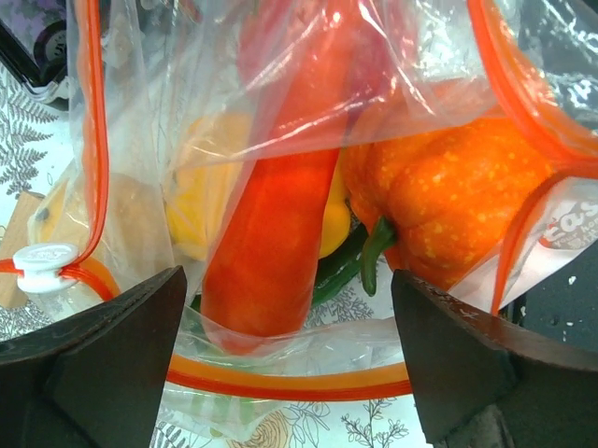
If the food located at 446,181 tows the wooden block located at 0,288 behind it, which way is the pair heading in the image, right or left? right
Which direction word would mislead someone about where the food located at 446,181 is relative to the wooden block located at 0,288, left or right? left
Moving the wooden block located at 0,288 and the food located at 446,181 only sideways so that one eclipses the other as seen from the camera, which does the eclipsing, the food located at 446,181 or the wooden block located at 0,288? the food
